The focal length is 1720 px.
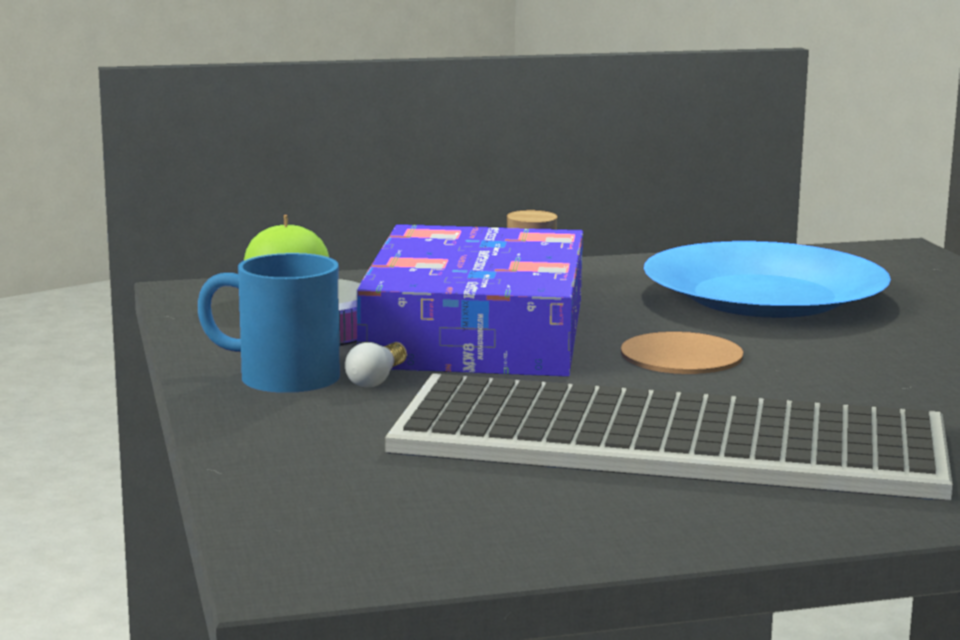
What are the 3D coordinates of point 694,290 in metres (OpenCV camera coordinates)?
(0.186, -0.026, 1.497)

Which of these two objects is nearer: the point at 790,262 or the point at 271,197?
the point at 790,262

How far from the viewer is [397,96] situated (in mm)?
1852

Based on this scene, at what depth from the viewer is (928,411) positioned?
116.6 cm

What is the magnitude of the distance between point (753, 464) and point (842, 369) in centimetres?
25.5

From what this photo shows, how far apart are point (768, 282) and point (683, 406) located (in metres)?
0.384

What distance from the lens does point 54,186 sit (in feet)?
15.686

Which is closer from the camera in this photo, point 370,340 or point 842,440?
point 842,440

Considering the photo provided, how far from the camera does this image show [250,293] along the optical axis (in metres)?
1.231

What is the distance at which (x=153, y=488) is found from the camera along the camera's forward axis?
1.908 metres

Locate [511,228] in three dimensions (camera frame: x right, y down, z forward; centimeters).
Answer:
(2.7, -7.9, 148.5)

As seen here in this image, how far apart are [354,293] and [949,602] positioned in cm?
76.8

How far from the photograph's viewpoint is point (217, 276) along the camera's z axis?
1268 mm

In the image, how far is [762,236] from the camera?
200.7cm

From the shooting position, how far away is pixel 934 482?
1.056m

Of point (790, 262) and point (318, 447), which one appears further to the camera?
point (790, 262)

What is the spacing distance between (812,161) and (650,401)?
3642mm

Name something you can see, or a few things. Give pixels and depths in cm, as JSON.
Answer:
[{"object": "keyboard", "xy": [678, 436], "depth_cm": 111.6}, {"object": "bulb", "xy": [373, 362], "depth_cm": 123.8}]
